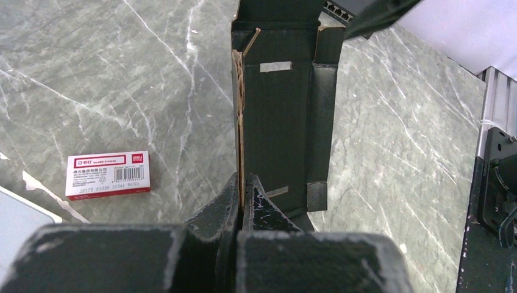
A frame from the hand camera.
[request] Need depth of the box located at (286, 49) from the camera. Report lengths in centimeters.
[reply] Approximately 20.8 cm
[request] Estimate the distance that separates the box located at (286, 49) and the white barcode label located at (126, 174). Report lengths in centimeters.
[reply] Approximately 18.1 cm
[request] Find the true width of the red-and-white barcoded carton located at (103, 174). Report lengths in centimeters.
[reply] Approximately 3.9 cm
